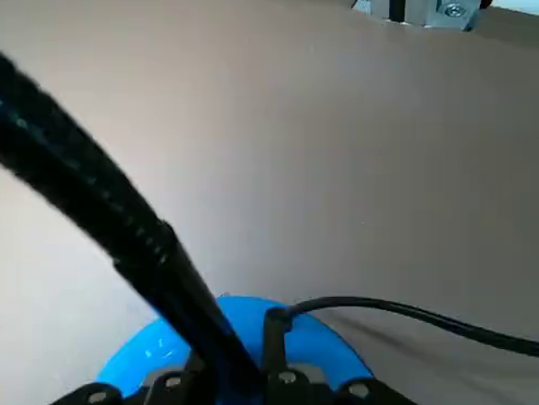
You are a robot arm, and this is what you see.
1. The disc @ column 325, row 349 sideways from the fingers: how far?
31 mm right
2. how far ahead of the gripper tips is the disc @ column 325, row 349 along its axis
14 mm
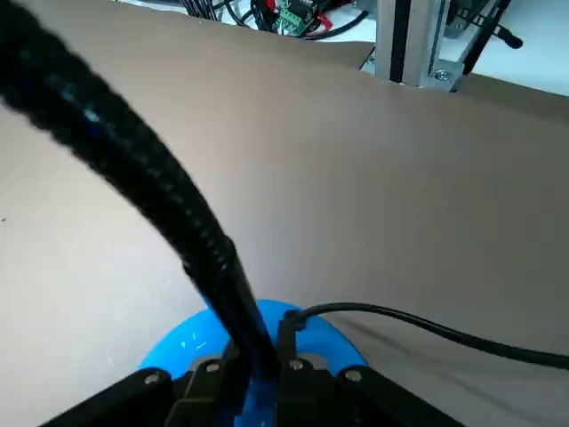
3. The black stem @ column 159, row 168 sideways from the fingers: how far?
11 mm left
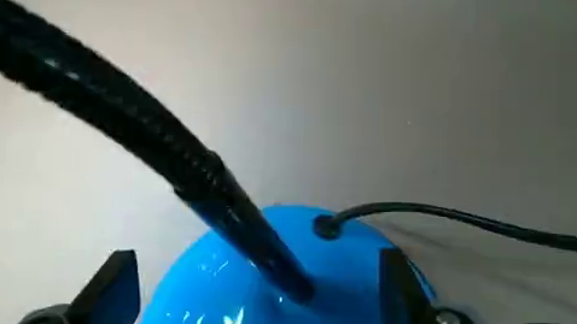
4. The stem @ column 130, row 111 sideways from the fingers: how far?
15 mm left
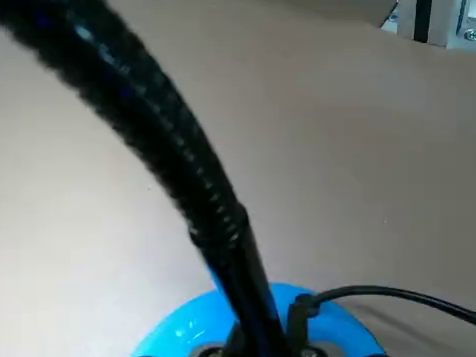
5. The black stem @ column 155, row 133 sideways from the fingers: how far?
11 mm left
